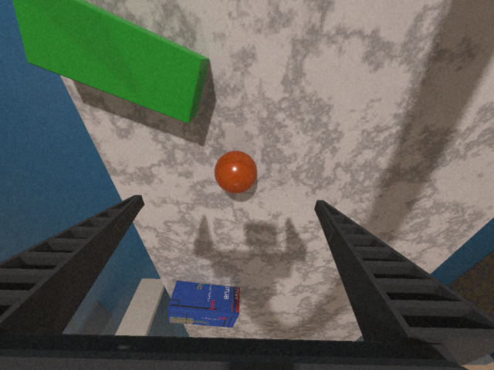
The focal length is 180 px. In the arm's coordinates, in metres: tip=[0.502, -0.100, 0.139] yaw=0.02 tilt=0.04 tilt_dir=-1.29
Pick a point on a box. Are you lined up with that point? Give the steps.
Box: at (204, 304)
Where the gripper would land: (236, 141)
Error right in the image ≈ -0.060 m
Error up in the image ≈ -0.305 m
Image right, in the arm's axes = (cos(yaw), sin(yaw)) = (cos(0.02), sin(0.02)) = (1.000, 0.020)
Image up, in the arm's axes = (-sin(yaw), cos(yaw)) = (-0.020, 1.000)
Move = error right × image right + error up × image up = -0.060 × (1.000, 0.020) + (-0.305) × (-0.020, 1.000) = (-0.054, -0.306) m
Goal = tip + move = (0.502, -0.100) + (-0.054, -0.306) = (0.448, -0.406) m
Distance to move = √((-0.054)² + (-0.306)²) = 0.311 m
Lined up (within 0.02 m)? 0.311 ≥ 0.02, so no
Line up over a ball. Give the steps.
Ball: at (235, 172)
Where the gripper would land: (236, 141)
Error right in the image ≈ 0.001 m
Error up in the image ≈ -0.012 m
Image right, in the arm's axes = (cos(yaw), sin(yaw)) = (cos(0.02), sin(0.02)) = (1.000, 0.020)
Image up, in the arm's axes = (-sin(yaw), cos(yaw)) = (-0.020, 1.000)
Move = error right × image right + error up × image up = 0.001 × (1.000, 0.020) + (-0.012) × (-0.020, 1.000) = (0.001, -0.012) m
Goal = tip + move = (0.502, -0.100) + (0.001, -0.012) = (0.503, -0.112) m
Distance to move = √(0.001² + (-0.012)²) = 0.012 m
Lined up to begin with (within 0.02 m)? 0.012 < 0.02, so yes
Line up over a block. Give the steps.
Block: at (112, 55)
Where the gripper would land: (236, 141)
Error right in the image ≈ -0.085 m
Error up in the image ≈ 0.074 m
Image right, in the arm's axes = (cos(yaw), sin(yaw)) = (cos(0.02), sin(0.02)) = (1.000, 0.020)
Image up, in the arm's axes = (-sin(yaw), cos(yaw)) = (-0.020, 1.000)
Move = error right × image right + error up × image up = -0.085 × (1.000, 0.020) + 0.074 × (-0.020, 1.000) = (-0.086, 0.072) m
Goal = tip + move = (0.502, -0.100) + (-0.086, 0.072) = (0.416, -0.028) m
Distance to move = √((-0.086)² + 0.072²) = 0.112 m
Lined up to begin with (within 0.02 m)? 0.112 ≥ 0.02, so no
